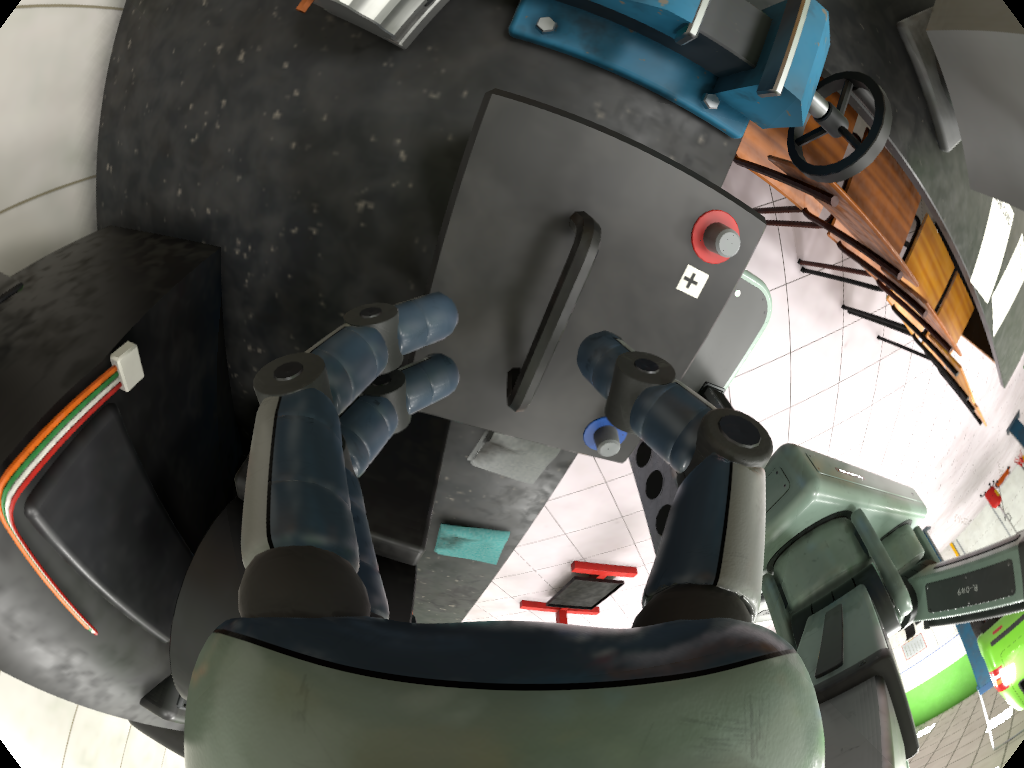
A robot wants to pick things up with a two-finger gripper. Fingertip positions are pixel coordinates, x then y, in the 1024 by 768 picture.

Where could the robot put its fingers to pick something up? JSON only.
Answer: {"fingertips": [[702, 267], [728, 206]]}

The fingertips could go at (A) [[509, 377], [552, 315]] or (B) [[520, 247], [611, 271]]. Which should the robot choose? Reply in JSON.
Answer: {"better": "B", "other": "too_narrow"}

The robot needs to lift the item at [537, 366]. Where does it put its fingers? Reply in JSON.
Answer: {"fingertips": [[518, 296], [576, 316]]}

